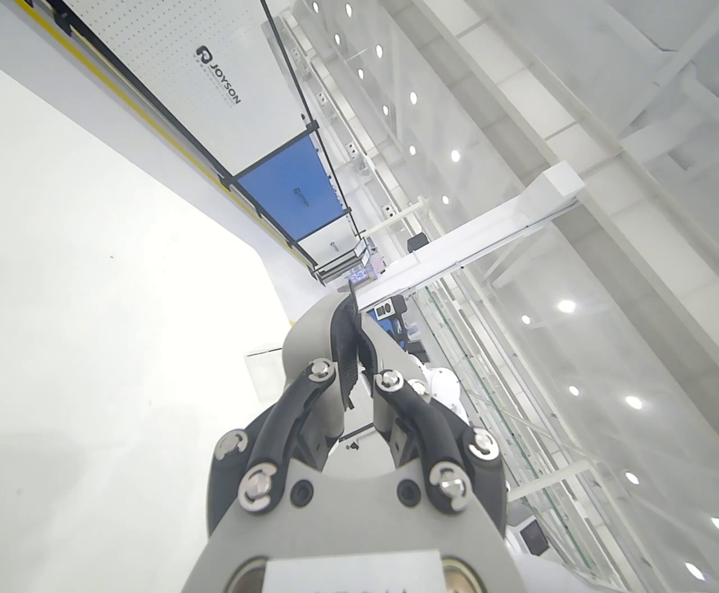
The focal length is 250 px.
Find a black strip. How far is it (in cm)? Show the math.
Position in the image: (313, 124)
Opposite edges: (238, 178), (317, 123)
Size in pixels = √((317 − 238)² + (178 − 123)²) = 96 px
Physical size ≈ 85.7 cm
Distance from the camera = focal length × physical size / size in pixels = 250 × 85.7 / 96 = 223.2 cm
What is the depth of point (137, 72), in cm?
148.9
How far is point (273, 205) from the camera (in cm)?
274.7
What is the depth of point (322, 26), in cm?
549.9
